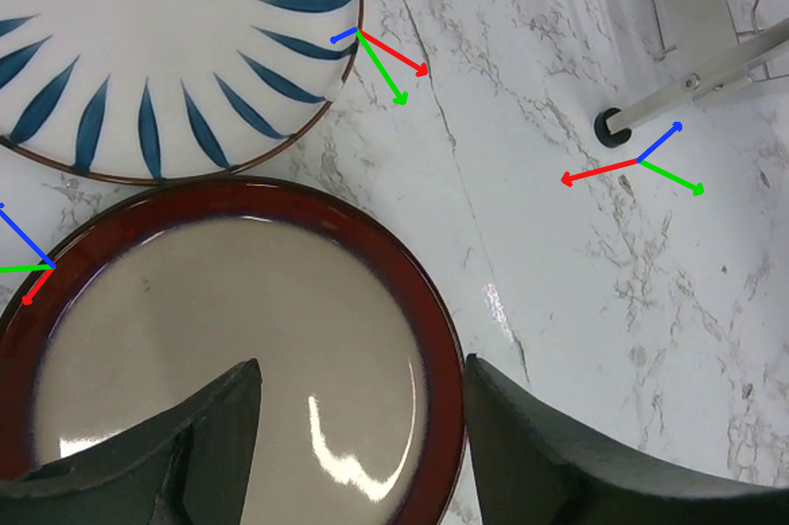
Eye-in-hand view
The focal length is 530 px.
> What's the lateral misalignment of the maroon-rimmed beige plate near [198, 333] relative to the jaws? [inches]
2.8 inches to the left
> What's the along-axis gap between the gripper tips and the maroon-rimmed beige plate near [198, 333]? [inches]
2.3 inches
